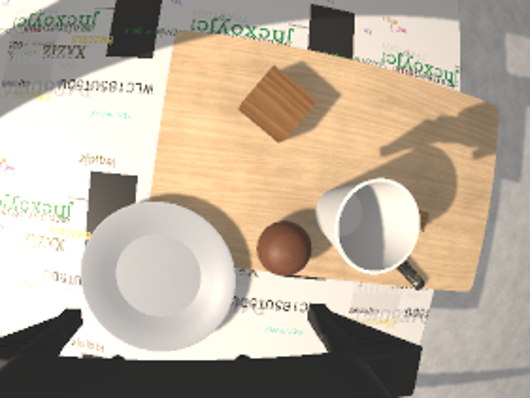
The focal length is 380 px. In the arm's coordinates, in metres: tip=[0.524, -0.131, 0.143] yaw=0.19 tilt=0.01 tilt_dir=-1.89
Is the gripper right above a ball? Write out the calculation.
Ball: pixel (283, 248)
Spot straight below the gripper: (204, 232)
Offset right in the image ~ 0.076 m
Offset up in the image ~ -0.011 m
Image right, in the arm's axes = (cos(yaw), sin(yaw)) = (cos(0.19), sin(0.19)) = (0.982, 0.189)
Image up, in the arm's axes = (-sin(yaw), cos(yaw)) = (-0.189, 0.982)
Move = offset right * image right + offset up * image up = 0.076 * (0.982, 0.189) + (-0.011) * (-0.189, 0.982) = (0.077, 0.004) m
Goal = tip + move = (0.524, -0.131) + (0.077, 0.004) = (0.601, -0.127) m
Length of the move = sqrt(0.077**2 + 0.004**2) = 0.077 m
Lined up (within 0.02 m)? 0.077 >= 0.02, so no
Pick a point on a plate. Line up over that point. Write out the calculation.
Plate: pixel (157, 276)
Spot straight below the gripper: (204, 232)
Offset right in the image ~ -0.053 m
Offset up in the image ~ -0.050 m
Image right, in the arm's axes = (cos(yaw), sin(yaw)) = (cos(0.19), sin(0.19)) = (0.982, 0.189)
Image up, in the arm's axes = (-sin(yaw), cos(yaw)) = (-0.189, 0.982)
Move = offset right * image right + offset up * image up = -0.053 * (0.982, 0.189) + (-0.050) * (-0.189, 0.982) = (-0.043, -0.059) m
Goal = tip + move = (0.524, -0.131) + (-0.043, -0.059) = (0.481, -0.190) m
Length of the move = sqrt((-0.043)**2 + (-0.059)**2) = 0.073 m
Lined up before moving (within 0.02 m)? 0.073 >= 0.02, so no
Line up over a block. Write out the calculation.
Block: pixel (278, 104)
Spot straight below the gripper: (204, 232)
Offset right in the image ~ 0.076 m
Offset up in the image ~ 0.127 m
Image right, in the arm's axes = (cos(yaw), sin(yaw)) = (cos(0.19), sin(0.19)) = (0.982, 0.189)
Image up, in the arm's axes = (-sin(yaw), cos(yaw)) = (-0.189, 0.982)
Move = offset right * image right + offset up * image up = 0.076 * (0.982, 0.189) + 0.127 * (-0.189, 0.982) = (0.051, 0.139) m
Goal = tip + move = (0.524, -0.131) + (0.051, 0.139) = (0.575, 0.008) m
Length of the move = sqrt(0.051**2 + 0.139**2) = 0.148 m
Lined up before moving (within 0.02 m)? 0.148 >= 0.02, so no
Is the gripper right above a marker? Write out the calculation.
Marker: pixel (410, 276)
Spot straight below the gripper: (204, 232)
Offset right in the image ~ 0.241 m
Offset up in the image ~ -0.063 m
Image right, in the arm's axes = (cos(yaw), sin(yaw)) = (cos(0.19), sin(0.19)) = (0.982, 0.189)
Image up, in the arm's axes = (-sin(yaw), cos(yaw)) = (-0.189, 0.982)
Move = offset right * image right + offset up * image up = 0.241 * (0.982, 0.189) + (-0.063) * (-0.189, 0.982) = (0.249, -0.016) m
Goal = tip + move = (0.524, -0.131) + (0.249, -0.016) = (0.773, -0.147) m
Length of the move = sqrt(0.249**2 + (-0.016)**2) = 0.250 m
Lined up (within 0.02 m)? 0.250 >= 0.02, so no
